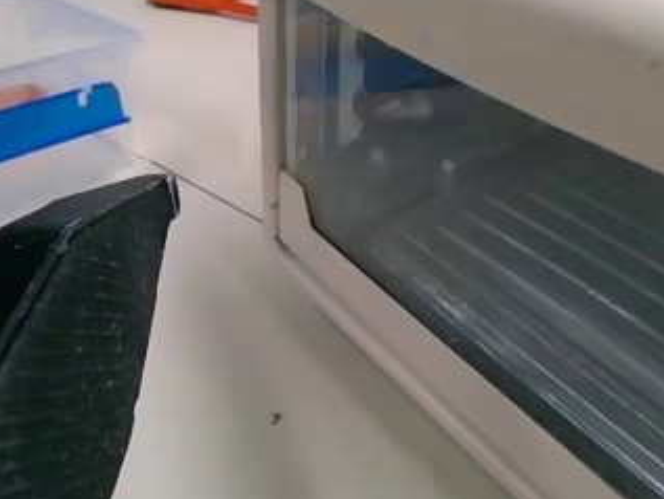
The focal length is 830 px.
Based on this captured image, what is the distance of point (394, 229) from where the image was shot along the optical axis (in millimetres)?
303

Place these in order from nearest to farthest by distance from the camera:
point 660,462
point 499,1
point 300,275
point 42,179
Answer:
1. point 499,1
2. point 660,462
3. point 300,275
4. point 42,179

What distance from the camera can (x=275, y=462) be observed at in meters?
0.252

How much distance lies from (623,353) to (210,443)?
0.413 ft

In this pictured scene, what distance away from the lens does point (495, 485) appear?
23.9cm

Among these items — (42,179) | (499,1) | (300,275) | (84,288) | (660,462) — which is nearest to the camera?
(84,288)

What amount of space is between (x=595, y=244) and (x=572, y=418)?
0.095 m

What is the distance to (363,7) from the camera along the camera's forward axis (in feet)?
0.538

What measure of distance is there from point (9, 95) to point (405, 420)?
21.4cm

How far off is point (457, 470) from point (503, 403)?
37 mm

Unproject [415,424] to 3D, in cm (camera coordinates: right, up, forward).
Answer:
(2.6, -5.3, 26.2)

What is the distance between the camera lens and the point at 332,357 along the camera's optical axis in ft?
0.953

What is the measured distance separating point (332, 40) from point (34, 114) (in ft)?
0.507

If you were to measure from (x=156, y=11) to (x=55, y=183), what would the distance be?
0.303m

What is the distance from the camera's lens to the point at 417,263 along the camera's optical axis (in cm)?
28.6

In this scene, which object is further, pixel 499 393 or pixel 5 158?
pixel 5 158

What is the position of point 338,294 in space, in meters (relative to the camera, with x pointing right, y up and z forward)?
(0.002, -0.014, 0.275)

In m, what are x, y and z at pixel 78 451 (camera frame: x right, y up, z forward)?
(-0.022, -0.017, 0.077)

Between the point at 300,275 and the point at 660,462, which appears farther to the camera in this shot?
the point at 300,275

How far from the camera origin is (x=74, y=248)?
76 millimetres

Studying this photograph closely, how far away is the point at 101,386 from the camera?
82 millimetres

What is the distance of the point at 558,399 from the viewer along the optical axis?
8.97 inches

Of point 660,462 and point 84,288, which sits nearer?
point 84,288
